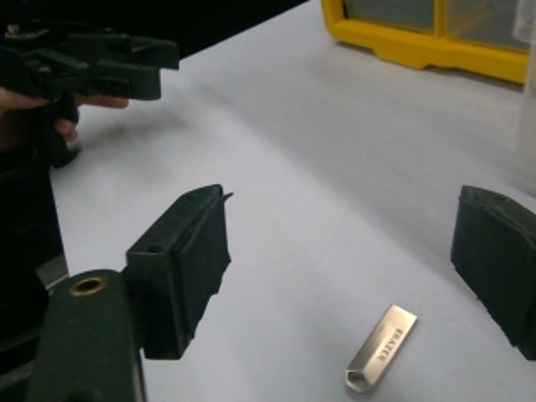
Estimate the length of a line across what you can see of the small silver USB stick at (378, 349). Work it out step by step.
Physical size ≈ 1.3 cm
Endpoints: (365, 340), (393, 359)
Size in the image = √((393 - 365)² + (359 - 340)²) = 34 px
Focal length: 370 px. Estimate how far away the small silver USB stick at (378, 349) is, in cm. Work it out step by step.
Depth = focal length × physical size / size in the image = 370 × 1.3 / 34 = 14.1 cm
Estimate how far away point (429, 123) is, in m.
0.249
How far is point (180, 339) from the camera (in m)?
0.072
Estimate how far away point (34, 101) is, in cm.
25.9
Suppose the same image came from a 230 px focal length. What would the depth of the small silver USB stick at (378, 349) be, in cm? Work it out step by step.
Depth = focal length × physical size / size in the image = 230 × 1.3 / 34 = 8.8 cm
